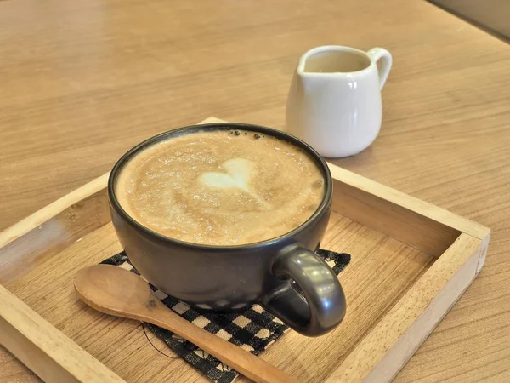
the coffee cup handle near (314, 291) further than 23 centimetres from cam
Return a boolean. True
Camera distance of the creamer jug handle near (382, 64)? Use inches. Approximately 24.0 inches
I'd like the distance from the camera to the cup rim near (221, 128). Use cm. Approximately 48.6 centimetres
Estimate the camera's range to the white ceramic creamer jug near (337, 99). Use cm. Approximately 55.8 centimetres
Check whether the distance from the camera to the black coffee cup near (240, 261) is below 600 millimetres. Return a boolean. True
